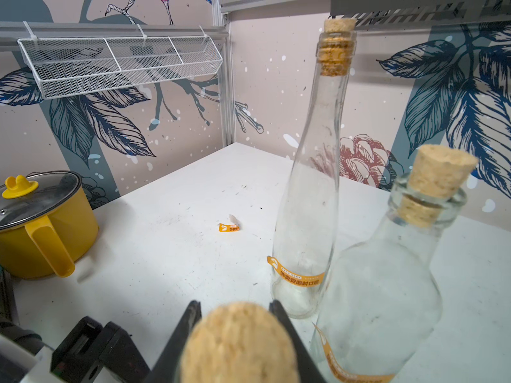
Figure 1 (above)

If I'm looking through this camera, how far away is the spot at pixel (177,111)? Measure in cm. It's about 68.5 centimeters away.
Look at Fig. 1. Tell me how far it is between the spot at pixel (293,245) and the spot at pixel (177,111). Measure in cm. I'd say 60.8 centimeters.
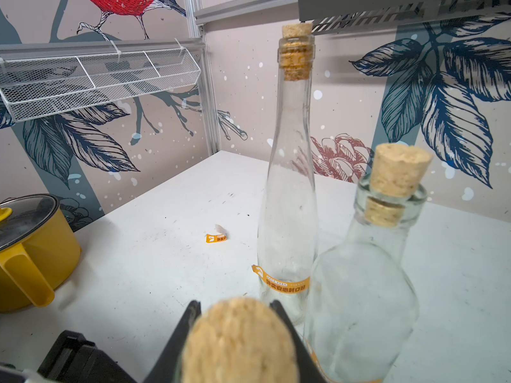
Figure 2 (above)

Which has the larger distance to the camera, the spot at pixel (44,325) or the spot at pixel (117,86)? Farther: the spot at pixel (117,86)
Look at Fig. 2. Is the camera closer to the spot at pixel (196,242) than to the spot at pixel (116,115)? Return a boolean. true
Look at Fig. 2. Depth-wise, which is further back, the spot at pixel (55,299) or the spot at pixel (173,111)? I think the spot at pixel (173,111).
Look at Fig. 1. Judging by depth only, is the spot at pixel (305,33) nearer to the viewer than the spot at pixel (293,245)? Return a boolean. false
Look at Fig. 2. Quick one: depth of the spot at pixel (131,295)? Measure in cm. I'd say 35.1 centimeters.
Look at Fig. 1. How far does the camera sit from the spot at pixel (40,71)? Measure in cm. 37.3 centimeters, roughly.
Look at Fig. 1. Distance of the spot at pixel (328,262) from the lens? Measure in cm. Around 26.8 centimeters.
